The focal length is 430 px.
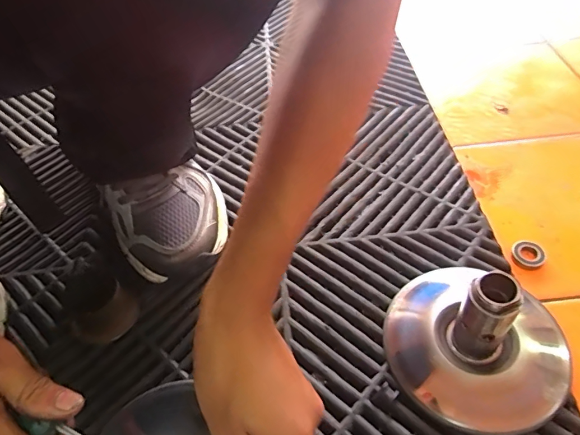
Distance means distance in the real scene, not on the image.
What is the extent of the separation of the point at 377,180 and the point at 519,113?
0.672 feet

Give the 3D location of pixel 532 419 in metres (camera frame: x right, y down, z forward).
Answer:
(0.165, 0.137, 0.292)

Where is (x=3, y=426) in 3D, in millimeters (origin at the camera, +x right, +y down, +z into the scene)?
(-167, 122, 251)

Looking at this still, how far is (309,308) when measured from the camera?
378 millimetres

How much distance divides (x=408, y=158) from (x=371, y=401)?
10.91 inches

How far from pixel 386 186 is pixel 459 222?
0.087 m

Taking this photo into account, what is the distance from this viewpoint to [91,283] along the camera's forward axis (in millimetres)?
410

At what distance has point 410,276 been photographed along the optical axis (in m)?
0.389

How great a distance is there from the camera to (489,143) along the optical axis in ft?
1.621

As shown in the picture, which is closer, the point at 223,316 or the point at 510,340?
the point at 223,316

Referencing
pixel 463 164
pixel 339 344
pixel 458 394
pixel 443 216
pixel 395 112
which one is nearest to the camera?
pixel 458 394

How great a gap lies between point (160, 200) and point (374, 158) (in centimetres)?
24.7

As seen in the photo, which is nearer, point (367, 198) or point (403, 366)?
point (403, 366)

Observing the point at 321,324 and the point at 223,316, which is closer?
the point at 223,316

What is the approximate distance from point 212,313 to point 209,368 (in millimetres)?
32

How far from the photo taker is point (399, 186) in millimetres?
464

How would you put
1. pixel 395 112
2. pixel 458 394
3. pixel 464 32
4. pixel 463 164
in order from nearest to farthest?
pixel 458 394 → pixel 463 164 → pixel 395 112 → pixel 464 32

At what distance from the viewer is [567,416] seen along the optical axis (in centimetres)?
29.9

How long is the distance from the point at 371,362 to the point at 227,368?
134 mm

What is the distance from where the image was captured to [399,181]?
1.540 feet

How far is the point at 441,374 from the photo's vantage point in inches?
12.52

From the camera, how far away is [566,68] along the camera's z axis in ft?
1.850

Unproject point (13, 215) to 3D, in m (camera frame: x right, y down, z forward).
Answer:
(-0.310, -0.002, 0.482)
